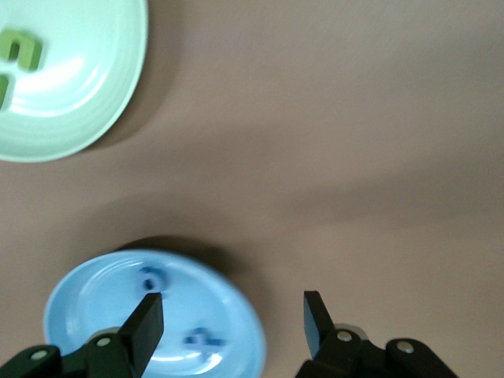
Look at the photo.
Is the blue plate at [213, 339] less than 2 in from the gripper's fingertips? Return a boolean. false
